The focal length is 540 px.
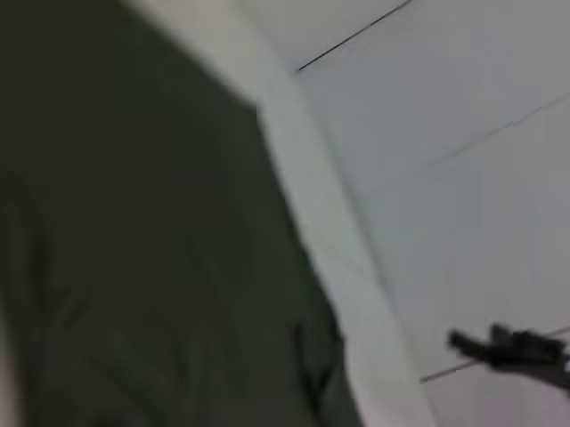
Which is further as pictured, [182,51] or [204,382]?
[182,51]

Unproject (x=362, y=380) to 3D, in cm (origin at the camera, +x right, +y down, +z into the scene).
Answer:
(11.1, 22.0, 73.2)

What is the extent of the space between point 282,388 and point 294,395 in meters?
0.020

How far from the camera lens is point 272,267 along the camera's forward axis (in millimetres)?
632

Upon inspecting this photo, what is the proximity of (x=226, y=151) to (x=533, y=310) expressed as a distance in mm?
591

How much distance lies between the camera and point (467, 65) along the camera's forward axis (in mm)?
1117

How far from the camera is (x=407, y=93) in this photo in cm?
116.3

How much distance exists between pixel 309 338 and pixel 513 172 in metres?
0.599

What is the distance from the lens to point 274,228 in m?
0.709

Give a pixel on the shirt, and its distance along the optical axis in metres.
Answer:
(142, 249), 0.419 metres

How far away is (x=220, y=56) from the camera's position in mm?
938

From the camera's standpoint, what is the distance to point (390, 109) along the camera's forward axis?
1.171 meters

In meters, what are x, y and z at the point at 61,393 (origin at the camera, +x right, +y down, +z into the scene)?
(-0.111, 0.090, 0.279)

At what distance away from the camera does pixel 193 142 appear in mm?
616

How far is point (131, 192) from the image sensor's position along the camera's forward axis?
1.467 ft

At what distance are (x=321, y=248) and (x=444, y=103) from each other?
1.521ft

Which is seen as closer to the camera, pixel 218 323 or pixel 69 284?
pixel 69 284

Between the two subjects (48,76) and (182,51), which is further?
(182,51)
